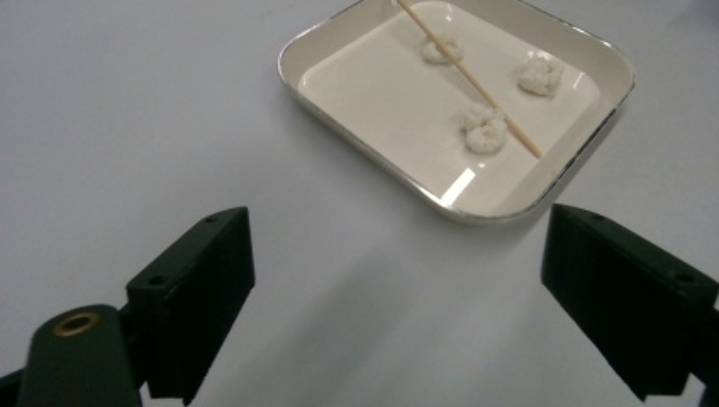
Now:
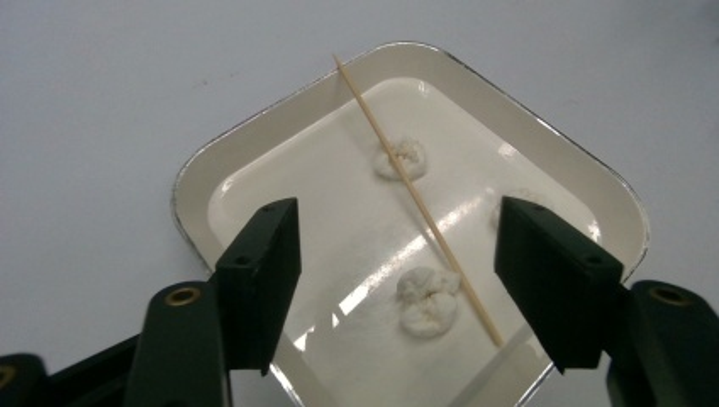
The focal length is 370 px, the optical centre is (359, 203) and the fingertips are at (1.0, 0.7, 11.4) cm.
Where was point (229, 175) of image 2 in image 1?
[309, 68]
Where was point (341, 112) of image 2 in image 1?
[387, 26]
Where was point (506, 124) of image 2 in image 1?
[519, 25]
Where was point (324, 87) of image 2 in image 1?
[373, 5]
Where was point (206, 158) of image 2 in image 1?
[294, 49]
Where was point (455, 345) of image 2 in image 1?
[508, 156]
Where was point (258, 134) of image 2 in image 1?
[329, 36]
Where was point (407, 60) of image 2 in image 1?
out of view
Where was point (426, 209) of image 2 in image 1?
[472, 77]
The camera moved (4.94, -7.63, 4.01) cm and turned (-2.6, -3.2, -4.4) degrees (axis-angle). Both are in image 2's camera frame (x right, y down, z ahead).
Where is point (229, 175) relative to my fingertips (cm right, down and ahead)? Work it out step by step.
In image 1: (309, 68)
Lens distortion: small
Corrected for the turn = (309, 68) rotated by (2.6, 3.2, 4.4) degrees = (340, 47)
Shift in y = 47 - 175 = -128 px
Pixels from centre = 47 - 203 = -156 px
Depth = (focal length * move down - pixels from centre * move ahead) / shift = (370 * (-7.63) - (-156) * 4.01) / (-128) = (-2823.1 - (-625.56)) / (-128) = -2197.54 / (-128) = 17.2 cm
Right of the camera = (x - centre x) * depth / focal length = (229 - 359) * 17.2 / 370 = -6.0 cm
Down from the camera = (y - centre y) * depth / focal length = (175 - 203) * 17.2 / 370 = -1.3 cm
Offset = (right, down, depth) - fingertips = (-6.0, -1.3, 17.2) - (1.0, 0.7, 11.4) = (-7.0, -2.0, 5.8) cm
Is that point where the fingertips would close? no
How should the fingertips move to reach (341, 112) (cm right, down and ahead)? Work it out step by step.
In image 1: (387, 26)
Lens distortion: small
Corrected for the turn = (387, 26) rotated by (2.6, 3.2, 4.4) degrees = (423, 7)
Shift in y = 7 - 112 = -105 px
Pixels from centre = 7 - 203 = -196 px
Depth = (focal length * move down - pixels from centre * move ahead) / shift = (370 * (-7.63) - (-196) * 4.01) / (-105) = (-2823.1 - (-785.96)) / (-105) = -2037.14 / (-105) = 19.4 cm
Right of the camera = (x - centre x) * depth / focal length = (341 - 359) * 19.4 / 370 = -0.9 cm
Down from the camera = (y - centre y) * depth / focal length = (112 - 203) * 19.4 / 370 = -4.8 cm
Offset = (right, down, depth) - fingertips = (-0.9, -4.8, 19.4) - (1.0, 0.7, 11.4) = (-1.9, -5.5, 8.0) cm
Is that point where the fingertips would close? no
